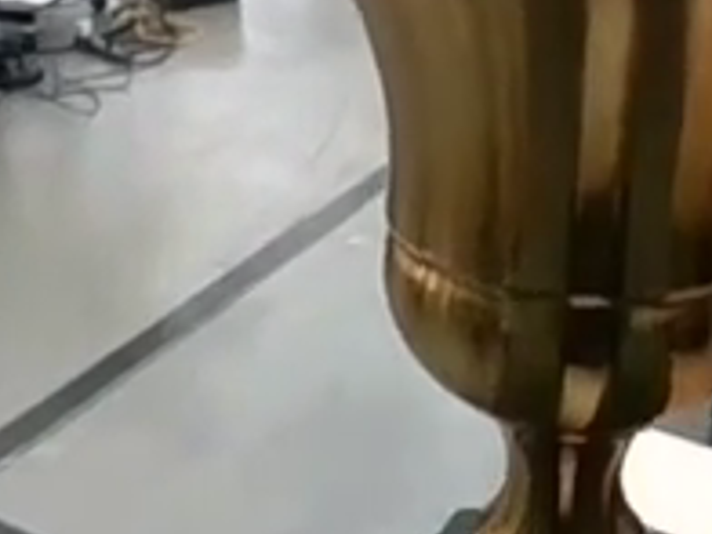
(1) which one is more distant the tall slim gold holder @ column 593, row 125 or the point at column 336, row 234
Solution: the point at column 336, row 234
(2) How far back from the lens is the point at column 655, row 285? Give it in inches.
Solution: It's 3 in away.
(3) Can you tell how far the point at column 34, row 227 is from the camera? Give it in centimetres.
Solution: The camera is 286 cm from the point at column 34, row 227.
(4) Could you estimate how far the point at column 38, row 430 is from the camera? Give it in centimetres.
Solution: It's 215 cm away.
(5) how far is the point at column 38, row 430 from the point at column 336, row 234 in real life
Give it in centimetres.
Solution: Just about 94 cm.
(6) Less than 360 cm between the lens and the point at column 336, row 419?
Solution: Yes
